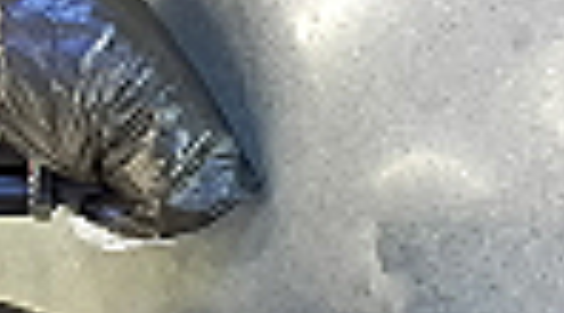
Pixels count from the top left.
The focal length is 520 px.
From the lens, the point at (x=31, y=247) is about 98.3 cm away.
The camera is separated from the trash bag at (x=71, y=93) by 48.2 cm.
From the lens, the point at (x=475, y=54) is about 37.6 cm away.
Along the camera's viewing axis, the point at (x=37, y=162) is 53.4 cm out.
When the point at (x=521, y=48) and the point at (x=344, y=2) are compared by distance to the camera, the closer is the point at (x=521, y=48).
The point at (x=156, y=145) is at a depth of 49.1 cm.
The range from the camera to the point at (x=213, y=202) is 51.4 cm.
